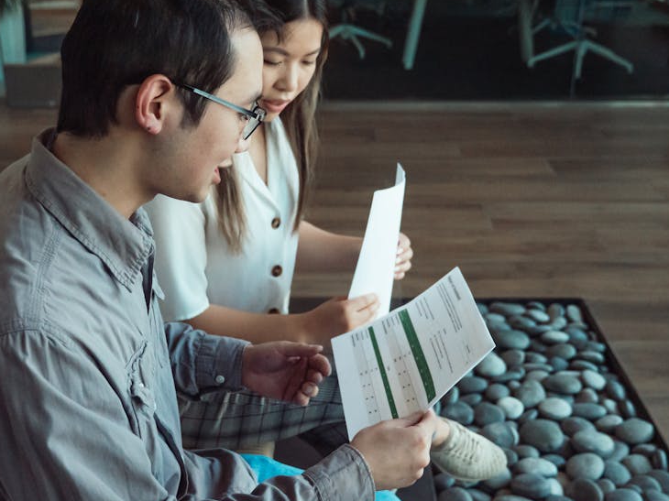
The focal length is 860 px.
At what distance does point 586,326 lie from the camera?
2666mm

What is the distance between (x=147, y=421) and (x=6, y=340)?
215 mm

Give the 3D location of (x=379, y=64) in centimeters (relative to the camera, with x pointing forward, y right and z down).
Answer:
(538, 28, -116)

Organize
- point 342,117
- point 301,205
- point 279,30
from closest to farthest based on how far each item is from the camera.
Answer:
point 279,30
point 301,205
point 342,117

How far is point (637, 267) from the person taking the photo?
3076mm

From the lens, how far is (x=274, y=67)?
152 cm

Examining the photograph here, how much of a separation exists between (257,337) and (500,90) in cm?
409

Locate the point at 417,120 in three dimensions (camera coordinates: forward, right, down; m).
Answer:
(5.01, 0.48, -0.75)

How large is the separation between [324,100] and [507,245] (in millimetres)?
2365

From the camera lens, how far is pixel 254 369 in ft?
4.48

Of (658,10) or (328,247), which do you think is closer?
(328,247)

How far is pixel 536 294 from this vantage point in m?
2.88

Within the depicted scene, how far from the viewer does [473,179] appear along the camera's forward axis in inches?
156

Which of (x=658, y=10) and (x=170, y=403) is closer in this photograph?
(x=170, y=403)

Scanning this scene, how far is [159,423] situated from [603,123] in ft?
14.2

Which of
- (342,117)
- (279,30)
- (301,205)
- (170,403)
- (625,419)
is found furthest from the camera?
(342,117)

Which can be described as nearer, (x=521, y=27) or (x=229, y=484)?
(x=229, y=484)

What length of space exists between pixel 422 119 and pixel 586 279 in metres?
2.25

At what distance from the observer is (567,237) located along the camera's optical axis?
3340mm

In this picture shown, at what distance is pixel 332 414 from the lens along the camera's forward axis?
1549mm

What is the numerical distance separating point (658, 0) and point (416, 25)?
1445 mm

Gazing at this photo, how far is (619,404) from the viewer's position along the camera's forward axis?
2.29 metres

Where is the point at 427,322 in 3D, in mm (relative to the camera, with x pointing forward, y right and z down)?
(1306, 141, 109)
